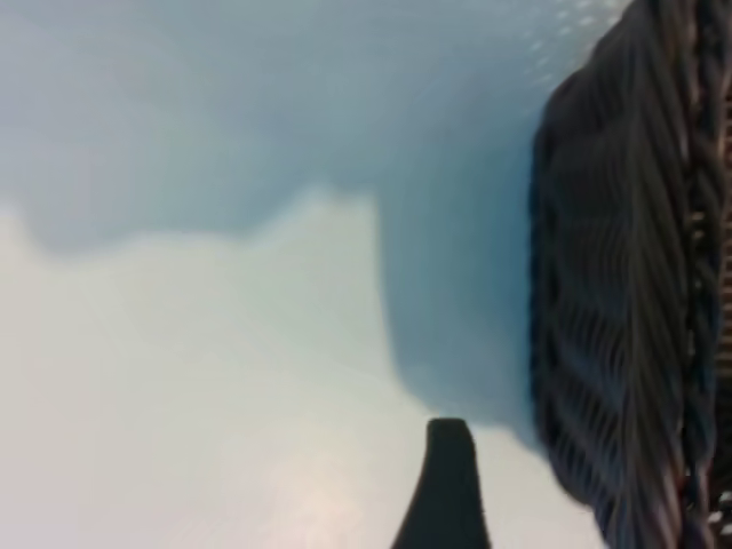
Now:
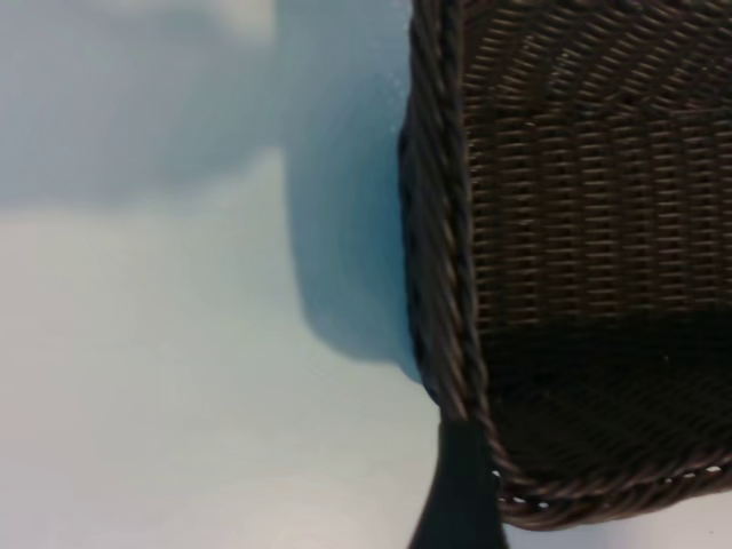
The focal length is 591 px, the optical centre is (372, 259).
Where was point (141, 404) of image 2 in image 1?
out of view
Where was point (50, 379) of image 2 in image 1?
out of view
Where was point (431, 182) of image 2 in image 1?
moved
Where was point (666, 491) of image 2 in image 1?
out of view
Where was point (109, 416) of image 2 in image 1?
out of view
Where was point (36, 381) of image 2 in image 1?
out of view
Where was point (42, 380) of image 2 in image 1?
out of view
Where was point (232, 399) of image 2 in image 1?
out of view
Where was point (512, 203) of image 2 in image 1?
out of view
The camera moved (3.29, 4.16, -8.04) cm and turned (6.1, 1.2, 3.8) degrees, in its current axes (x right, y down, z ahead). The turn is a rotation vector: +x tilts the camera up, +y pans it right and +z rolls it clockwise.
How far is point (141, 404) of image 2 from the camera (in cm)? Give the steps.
In image 1: out of view, so can't triangulate
Estimated depth: about 18.6 cm
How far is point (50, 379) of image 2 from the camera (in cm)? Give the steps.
In image 1: out of view, so can't triangulate
Estimated depth: about 17.7 cm
